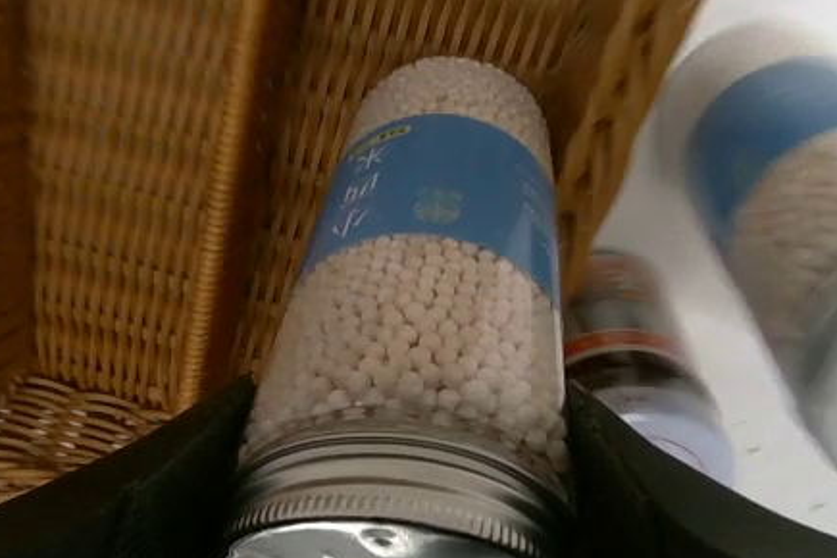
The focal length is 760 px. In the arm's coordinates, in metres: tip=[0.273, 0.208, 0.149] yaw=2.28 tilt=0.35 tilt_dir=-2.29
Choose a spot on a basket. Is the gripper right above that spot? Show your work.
Basket: at (102, 50)
Going straight down, the gripper lands at: (407, 397)
Gap right in the image ≈ -0.113 m
Gap up in the image ≈ 0.037 m
Image right, in the arm's axes = (cos(yaw), sin(yaw)) = (cos(2.28), sin(2.28)) = (-0.651, 0.759)
Image up, in the arm's axes = (-sin(yaw), cos(yaw)) = (-0.759, -0.651)
Move = gap right × image right + gap up × image up = -0.113 × (-0.651, 0.759) + 0.037 × (-0.759, -0.651) = (0.045, -0.110) m
Goal = tip + move = (0.273, 0.208) + (0.045, -0.110) = (0.318, 0.098) m
Length of the move = √(0.045² + (-0.110)²) = 0.119 m
Lined up (within 0.02 m)? 0.119 ≥ 0.02, so no
